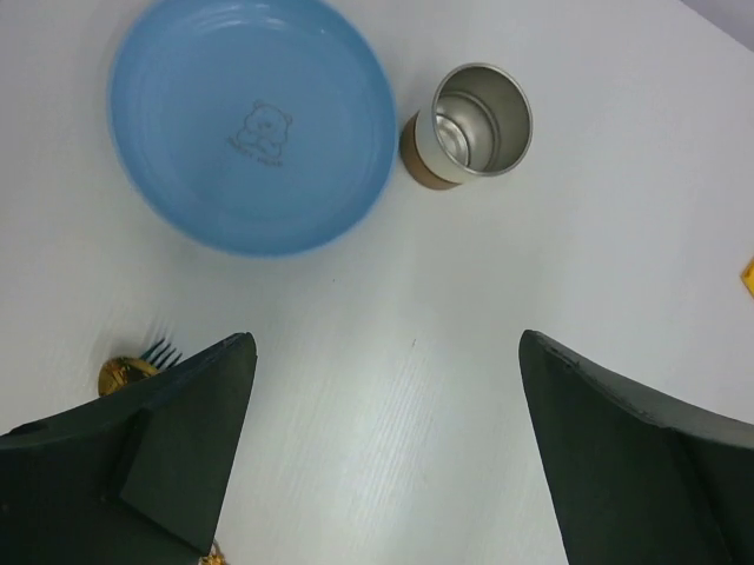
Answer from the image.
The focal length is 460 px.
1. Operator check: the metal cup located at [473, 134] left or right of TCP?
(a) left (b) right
(b)
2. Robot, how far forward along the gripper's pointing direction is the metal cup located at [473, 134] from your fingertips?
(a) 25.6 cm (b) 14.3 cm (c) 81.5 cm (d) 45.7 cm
(a)
